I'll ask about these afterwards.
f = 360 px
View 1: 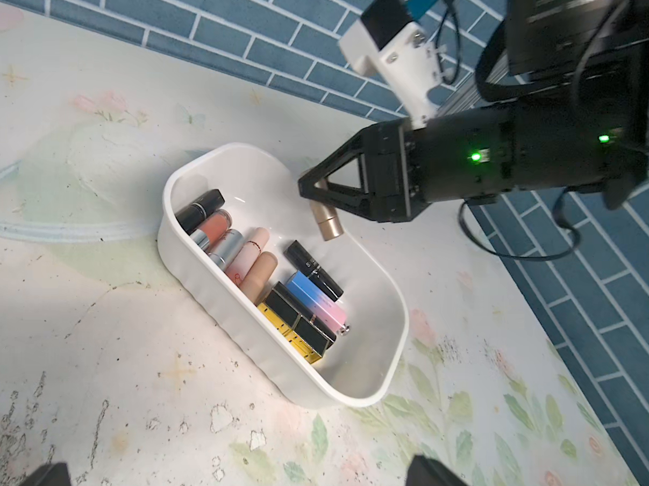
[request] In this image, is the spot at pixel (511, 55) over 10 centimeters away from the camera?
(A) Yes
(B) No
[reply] A
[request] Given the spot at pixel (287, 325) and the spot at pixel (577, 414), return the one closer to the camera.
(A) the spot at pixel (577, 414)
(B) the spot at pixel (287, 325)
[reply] B
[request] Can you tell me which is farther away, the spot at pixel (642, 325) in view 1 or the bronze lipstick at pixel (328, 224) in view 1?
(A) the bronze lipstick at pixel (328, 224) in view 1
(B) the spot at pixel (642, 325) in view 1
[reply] B
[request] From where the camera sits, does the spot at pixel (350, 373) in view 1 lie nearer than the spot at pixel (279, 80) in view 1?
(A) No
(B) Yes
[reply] B
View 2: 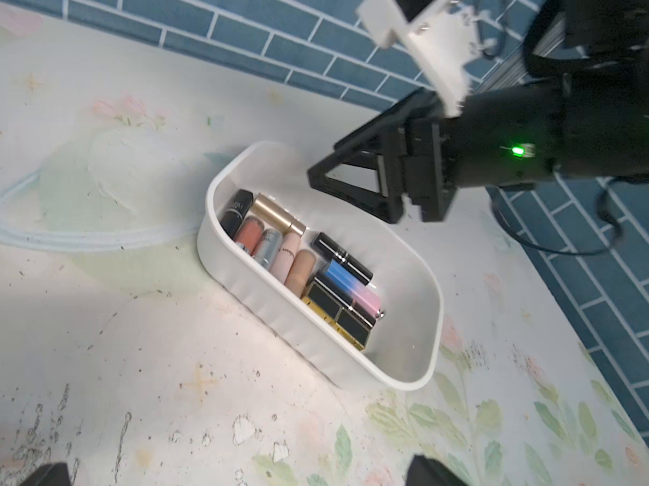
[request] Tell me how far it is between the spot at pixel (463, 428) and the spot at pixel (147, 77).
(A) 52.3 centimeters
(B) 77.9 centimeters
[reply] A
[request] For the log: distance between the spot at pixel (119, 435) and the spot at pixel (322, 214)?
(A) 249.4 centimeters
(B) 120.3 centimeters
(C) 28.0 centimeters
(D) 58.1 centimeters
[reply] C
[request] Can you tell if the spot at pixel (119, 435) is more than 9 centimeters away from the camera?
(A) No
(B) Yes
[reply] B
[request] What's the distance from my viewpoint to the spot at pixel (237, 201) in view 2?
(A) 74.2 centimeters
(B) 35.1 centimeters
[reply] B
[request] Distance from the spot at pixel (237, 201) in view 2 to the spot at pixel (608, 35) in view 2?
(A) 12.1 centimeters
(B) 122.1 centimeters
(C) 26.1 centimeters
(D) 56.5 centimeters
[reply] C
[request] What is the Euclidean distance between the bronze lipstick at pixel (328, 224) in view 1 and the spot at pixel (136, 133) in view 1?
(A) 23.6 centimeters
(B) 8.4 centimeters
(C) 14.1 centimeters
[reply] A
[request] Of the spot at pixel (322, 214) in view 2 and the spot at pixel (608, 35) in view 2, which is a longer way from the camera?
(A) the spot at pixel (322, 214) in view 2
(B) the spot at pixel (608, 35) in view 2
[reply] A
